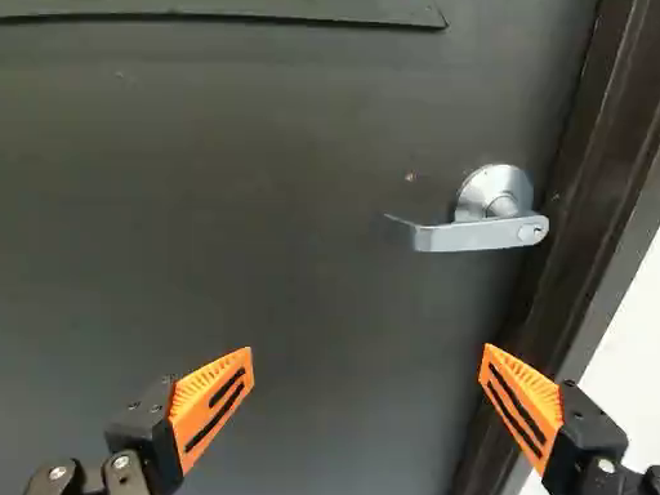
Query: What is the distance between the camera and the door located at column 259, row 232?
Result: Around 30.4 cm
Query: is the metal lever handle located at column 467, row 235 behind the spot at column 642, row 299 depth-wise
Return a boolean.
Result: False
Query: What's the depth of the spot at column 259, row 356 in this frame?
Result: Around 36.1 cm
